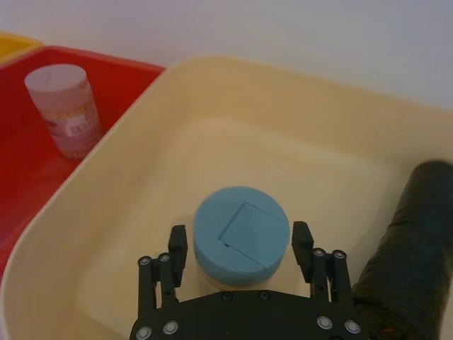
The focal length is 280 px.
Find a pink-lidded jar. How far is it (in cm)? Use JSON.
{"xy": [59, 88], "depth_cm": 23.5}
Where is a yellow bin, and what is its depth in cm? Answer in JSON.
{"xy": [334, 150], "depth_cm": 29.2}
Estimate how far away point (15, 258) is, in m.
0.129
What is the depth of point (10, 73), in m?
0.275
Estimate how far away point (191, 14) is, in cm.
32.2
